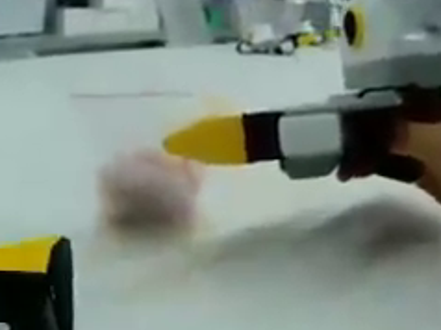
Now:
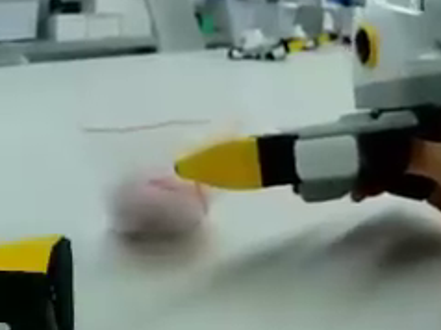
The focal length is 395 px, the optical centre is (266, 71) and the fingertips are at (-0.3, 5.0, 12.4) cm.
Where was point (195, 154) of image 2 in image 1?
[182, 131]
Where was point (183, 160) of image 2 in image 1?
[171, 136]
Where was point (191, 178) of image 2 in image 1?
[179, 154]
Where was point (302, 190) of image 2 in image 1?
[288, 166]
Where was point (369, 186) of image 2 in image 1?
[356, 166]
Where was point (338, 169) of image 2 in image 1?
[321, 146]
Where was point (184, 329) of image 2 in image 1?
[176, 307]
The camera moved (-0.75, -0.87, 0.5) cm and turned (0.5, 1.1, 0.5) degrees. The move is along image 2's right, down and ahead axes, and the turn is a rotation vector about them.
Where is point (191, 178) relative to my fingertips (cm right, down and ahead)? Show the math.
Same point in image 1: (179, 154)
Lens distortion: too large to triangulate
Estimated depth ≈ 20.7 cm
Right of the camera ≈ -4.1 cm
Down from the camera ≈ 5.9 cm
From the fingertips = (right, down, depth) − fingertips = (-4.1, 5.9, 20.7) − (-0.3, 5.0, 12.4) = (-3.8, 0.9, 8.3) cm
Is that point where the fingertips would close? no
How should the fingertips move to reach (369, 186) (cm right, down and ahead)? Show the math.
Same point in image 1: (356, 166)
Lens distortion: too large to triangulate
Estimated depth ≈ 22.7 cm
Right of the camera ≈ 6.3 cm
Down from the camera ≈ 7.0 cm
From the fingertips = (right, down, depth) − fingertips = (6.3, 7.0, 22.7) − (-0.3, 5.0, 12.4) = (6.6, 2.0, 10.3) cm
Is that point where the fingertips would close? no
